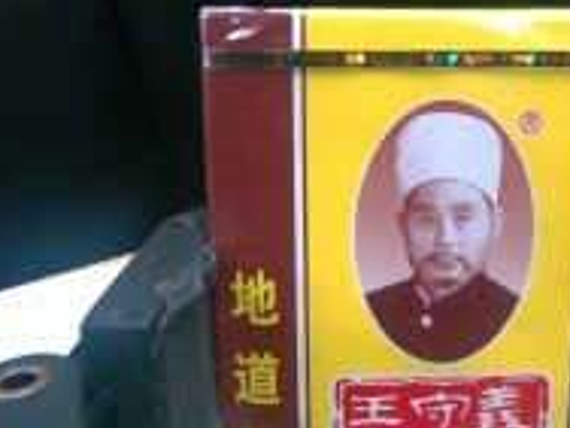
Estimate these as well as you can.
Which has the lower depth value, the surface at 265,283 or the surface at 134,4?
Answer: The surface at 265,283
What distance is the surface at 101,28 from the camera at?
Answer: 1049 mm
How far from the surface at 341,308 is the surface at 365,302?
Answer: 3 mm
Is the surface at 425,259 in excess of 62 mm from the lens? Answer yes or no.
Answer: Yes
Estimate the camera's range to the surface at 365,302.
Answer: 85 mm
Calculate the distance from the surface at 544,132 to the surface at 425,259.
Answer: 22 mm
